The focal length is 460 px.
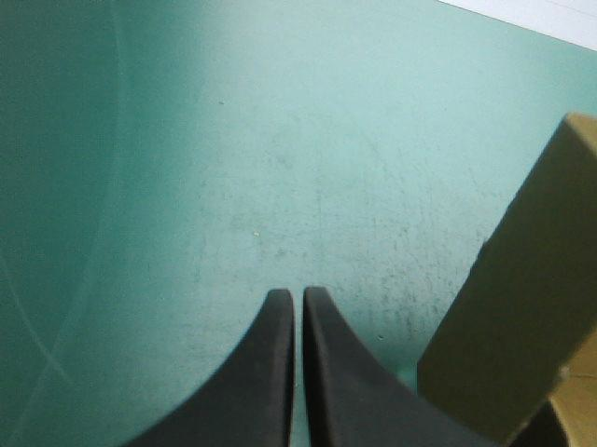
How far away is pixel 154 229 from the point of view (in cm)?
32.4

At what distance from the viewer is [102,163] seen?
338mm

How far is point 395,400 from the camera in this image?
0.226 feet

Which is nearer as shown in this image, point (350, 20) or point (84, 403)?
point (84, 403)

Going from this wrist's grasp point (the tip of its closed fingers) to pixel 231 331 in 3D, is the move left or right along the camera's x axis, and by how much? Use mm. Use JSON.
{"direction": "left", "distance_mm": 43}

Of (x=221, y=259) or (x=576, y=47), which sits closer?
(x=221, y=259)

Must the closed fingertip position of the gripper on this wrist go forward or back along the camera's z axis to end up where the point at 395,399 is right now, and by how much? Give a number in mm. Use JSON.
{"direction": "back", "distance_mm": 50}

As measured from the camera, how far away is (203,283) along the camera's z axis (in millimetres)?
315

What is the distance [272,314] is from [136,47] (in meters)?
0.367

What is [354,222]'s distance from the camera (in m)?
0.378

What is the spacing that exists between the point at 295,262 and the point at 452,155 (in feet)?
0.682

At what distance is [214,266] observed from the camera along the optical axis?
1.062 feet

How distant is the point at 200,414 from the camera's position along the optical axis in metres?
0.066

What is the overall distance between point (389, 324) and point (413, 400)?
28.3 cm

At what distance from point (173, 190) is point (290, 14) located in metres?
0.253

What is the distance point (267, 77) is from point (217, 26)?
0.073 meters

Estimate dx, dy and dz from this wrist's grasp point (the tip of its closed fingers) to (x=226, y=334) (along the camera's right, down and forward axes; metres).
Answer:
(-0.046, 0.057, 0.183)

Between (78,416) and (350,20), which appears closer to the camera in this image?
(78,416)

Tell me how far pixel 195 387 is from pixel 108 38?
29.6cm

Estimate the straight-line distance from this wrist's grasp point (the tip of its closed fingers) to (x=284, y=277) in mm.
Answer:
217

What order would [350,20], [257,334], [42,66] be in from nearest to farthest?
1. [257,334]
2. [42,66]
3. [350,20]

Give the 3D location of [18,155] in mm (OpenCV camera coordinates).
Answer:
(-191, -31, 322)

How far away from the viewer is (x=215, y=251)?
12.98 inches

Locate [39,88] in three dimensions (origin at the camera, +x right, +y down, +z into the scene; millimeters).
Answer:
(-194, -86, 354)

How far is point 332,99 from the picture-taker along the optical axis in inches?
17.45

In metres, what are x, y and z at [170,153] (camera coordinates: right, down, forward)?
(-0.097, -0.037, 0.360)

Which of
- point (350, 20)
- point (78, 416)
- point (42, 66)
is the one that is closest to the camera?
point (78, 416)
